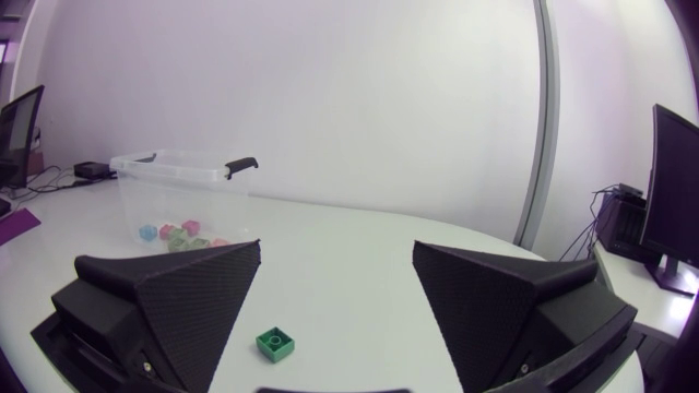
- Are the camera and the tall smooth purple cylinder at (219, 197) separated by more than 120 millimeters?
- There isn't a tall smooth purple cylinder in this view.
- I need to know: is the spot at pixel (464, 75) over 1000 millimeters from the camera?
- no
- Locate a green brick and estimate the distance from the camera (millimetres).
- (276, 344), 231 millimeters
